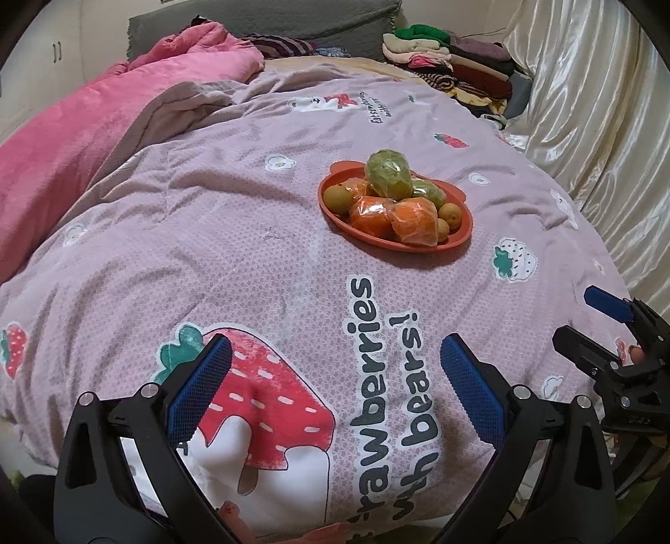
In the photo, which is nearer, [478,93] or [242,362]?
[242,362]

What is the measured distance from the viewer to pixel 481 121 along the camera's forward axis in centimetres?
58.2

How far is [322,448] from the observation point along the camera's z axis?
0.12 meters

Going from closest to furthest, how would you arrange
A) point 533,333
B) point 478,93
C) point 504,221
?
point 533,333
point 504,221
point 478,93

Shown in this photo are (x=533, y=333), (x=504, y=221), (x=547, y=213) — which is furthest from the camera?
(x=547, y=213)

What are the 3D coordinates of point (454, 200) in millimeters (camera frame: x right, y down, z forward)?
(133, -79, 260)

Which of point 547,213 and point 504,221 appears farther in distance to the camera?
point 547,213

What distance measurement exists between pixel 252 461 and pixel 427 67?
183.2 centimetres

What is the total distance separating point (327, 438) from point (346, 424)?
0.57 inches

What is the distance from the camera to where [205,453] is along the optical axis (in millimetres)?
110

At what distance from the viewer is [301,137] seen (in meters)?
0.32

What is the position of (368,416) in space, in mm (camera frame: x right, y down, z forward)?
(20, 89, 140)

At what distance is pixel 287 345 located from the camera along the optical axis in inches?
6.36

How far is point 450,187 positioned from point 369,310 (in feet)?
0.63

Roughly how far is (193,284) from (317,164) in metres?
0.20

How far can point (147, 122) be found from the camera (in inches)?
9.65

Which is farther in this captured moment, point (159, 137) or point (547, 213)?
point (547, 213)

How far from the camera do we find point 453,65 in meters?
1.14

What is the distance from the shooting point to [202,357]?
0.09 m

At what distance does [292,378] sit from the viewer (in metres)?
0.15

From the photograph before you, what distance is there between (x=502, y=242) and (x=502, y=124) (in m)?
1.60

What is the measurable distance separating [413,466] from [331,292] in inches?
5.26

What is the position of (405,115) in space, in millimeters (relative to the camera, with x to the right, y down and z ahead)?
(149, -329, 459)
